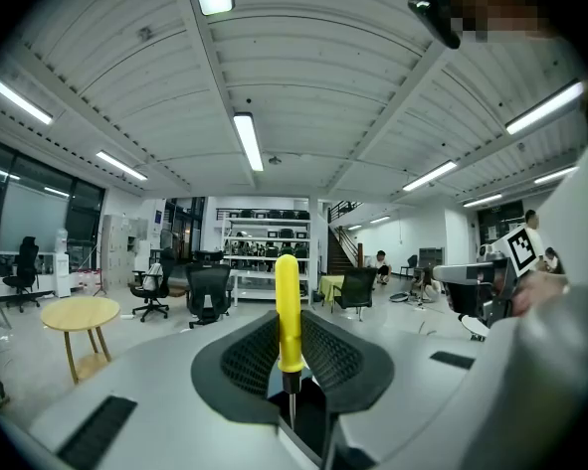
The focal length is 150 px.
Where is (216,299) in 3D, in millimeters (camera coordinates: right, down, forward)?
(-937, 789, 1611)

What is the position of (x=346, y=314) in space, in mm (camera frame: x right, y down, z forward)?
(1023, 1527, 2623)

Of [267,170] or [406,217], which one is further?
[406,217]

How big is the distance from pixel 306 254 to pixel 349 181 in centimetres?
208.7

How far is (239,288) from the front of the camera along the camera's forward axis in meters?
3.551

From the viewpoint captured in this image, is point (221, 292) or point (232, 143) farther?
point (232, 143)

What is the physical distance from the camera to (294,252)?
3.321 metres

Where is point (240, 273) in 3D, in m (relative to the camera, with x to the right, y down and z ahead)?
(-1.143, 0.832, 3.038)

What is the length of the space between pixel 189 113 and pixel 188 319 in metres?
3.081

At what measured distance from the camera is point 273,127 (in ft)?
6.257

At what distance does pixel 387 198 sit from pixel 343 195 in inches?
56.30

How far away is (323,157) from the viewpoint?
231.0cm

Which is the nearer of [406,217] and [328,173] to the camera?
[328,173]

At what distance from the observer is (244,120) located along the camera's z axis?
4.431ft

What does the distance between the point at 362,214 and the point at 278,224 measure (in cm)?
322.6

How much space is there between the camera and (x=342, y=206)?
5.456 metres

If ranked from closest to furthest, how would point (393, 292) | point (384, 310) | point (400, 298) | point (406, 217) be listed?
point (384, 310) < point (400, 298) < point (393, 292) < point (406, 217)

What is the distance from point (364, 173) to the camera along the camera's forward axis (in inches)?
120.74

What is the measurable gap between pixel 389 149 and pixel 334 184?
4.677 feet

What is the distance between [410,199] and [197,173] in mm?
6039

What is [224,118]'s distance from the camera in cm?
141.0

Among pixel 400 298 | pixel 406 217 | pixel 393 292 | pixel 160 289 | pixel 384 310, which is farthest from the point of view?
pixel 406 217

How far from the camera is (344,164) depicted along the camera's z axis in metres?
2.773
